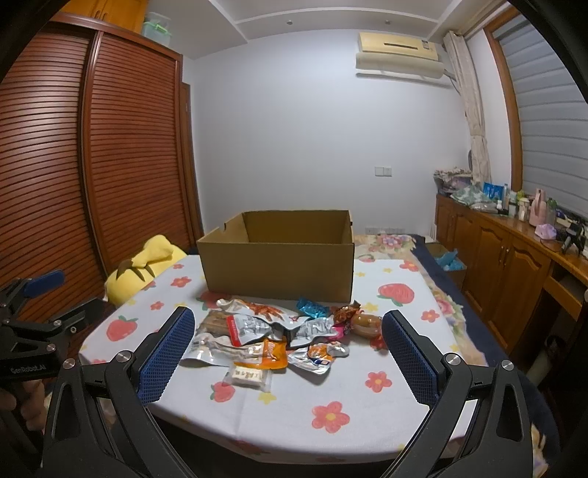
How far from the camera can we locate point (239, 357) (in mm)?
288

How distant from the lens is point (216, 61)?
1796 millimetres

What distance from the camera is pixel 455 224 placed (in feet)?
5.066

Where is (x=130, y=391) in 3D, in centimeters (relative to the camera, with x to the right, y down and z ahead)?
(-4.8, 4.5, 4.5)

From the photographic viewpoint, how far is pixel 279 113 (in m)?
1.937

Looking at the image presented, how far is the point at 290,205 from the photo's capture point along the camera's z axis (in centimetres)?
226.3

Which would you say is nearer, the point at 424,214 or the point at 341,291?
the point at 341,291

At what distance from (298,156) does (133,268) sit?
70.63 inches

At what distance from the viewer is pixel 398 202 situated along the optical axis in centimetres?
203.7

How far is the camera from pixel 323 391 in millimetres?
240

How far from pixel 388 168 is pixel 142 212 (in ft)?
6.688

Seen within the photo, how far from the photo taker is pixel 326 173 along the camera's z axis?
207.9 cm

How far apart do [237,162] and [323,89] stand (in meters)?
1.144

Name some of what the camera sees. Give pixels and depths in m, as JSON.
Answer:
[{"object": "flowered cloth", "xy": [367, 404], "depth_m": 0.209}, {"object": "open cardboard box", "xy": [279, 265], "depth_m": 0.407}, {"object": "yellow plush pillow", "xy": [146, 265], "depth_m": 0.738}, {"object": "small white bar", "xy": [248, 375], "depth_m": 0.255}, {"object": "blue-wrapped sweet", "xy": [312, 308], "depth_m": 0.372}]

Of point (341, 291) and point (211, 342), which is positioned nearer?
point (211, 342)

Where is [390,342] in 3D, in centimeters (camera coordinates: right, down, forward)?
(4.9, 4.7, 9.3)

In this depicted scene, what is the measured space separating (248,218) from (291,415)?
525mm
